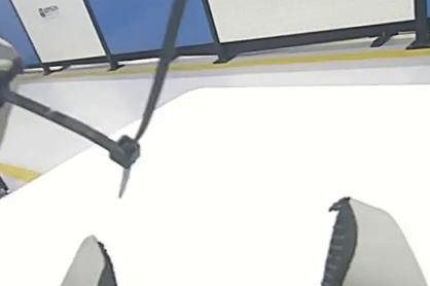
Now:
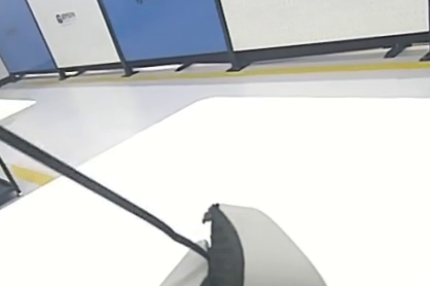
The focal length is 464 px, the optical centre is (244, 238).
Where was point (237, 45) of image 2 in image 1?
[223, 37]
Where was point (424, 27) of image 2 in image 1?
[409, 15]
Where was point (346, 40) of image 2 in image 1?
[332, 30]
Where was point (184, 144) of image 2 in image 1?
[173, 137]
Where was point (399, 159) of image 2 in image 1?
[390, 148]
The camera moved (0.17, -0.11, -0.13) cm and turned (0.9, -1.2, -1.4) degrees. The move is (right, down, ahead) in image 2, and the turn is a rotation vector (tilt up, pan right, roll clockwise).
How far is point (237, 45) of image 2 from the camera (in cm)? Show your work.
In image 1: (223, 37)
Lens distortion: small
Corrected for the turn = (223, 37) rotated by (-0.9, 1.2, 1.4) degrees = (238, 45)
Parallax in x = 238 - 237 = 1 px, too small to triangulate
Depth by eye ≈ 238.6 cm
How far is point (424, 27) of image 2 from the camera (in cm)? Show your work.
In image 1: (409, 15)
Lens distortion: small
Corrected for the turn = (409, 15) rotated by (-0.9, 1.2, 1.4) degrees = (424, 26)
Parallax in y = 26 - 27 = -1 px, too small to triangulate
Depth by eye ≈ 173.3 cm
